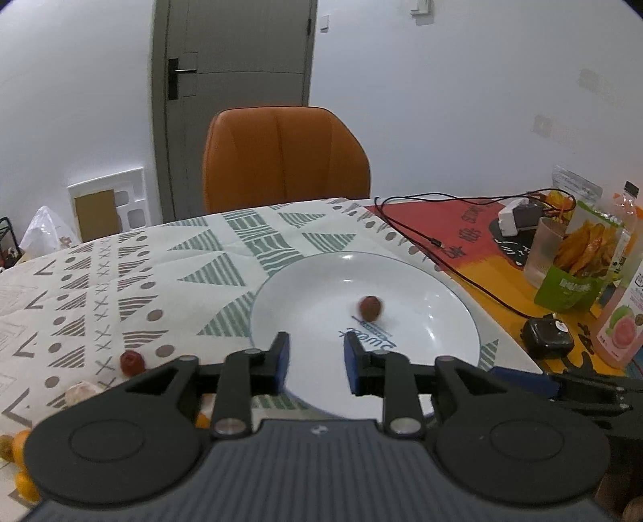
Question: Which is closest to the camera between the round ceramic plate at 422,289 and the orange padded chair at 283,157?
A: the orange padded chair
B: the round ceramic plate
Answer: B

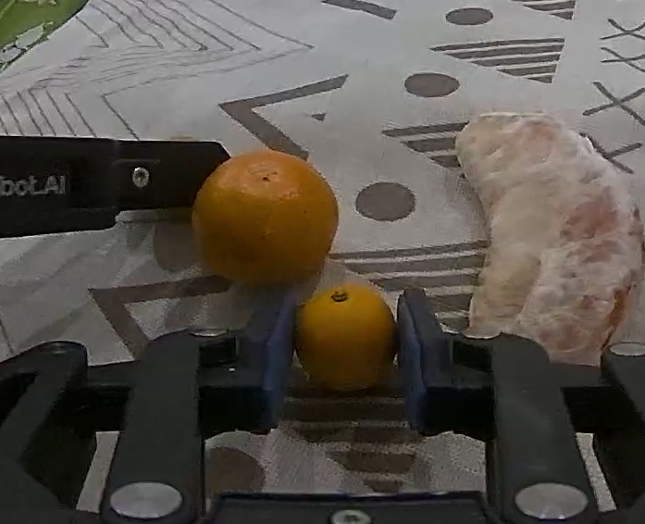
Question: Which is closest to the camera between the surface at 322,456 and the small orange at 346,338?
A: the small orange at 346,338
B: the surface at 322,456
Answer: A

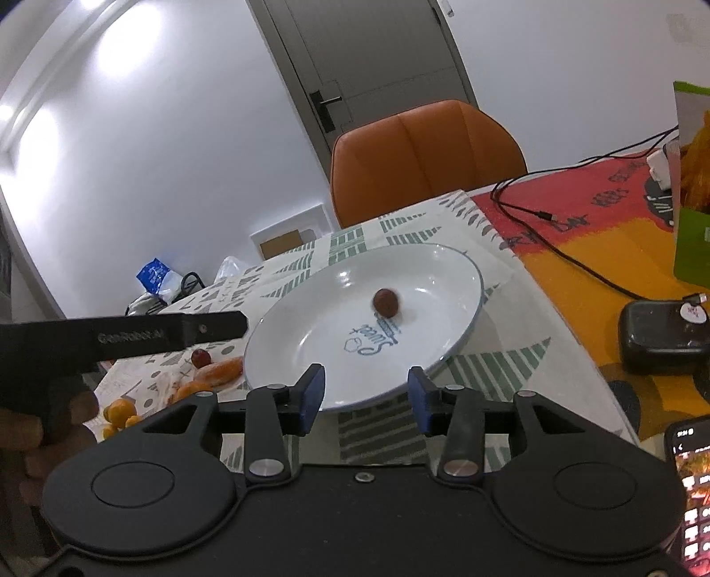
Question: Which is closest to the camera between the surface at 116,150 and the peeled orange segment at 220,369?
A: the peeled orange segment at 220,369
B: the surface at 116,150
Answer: A

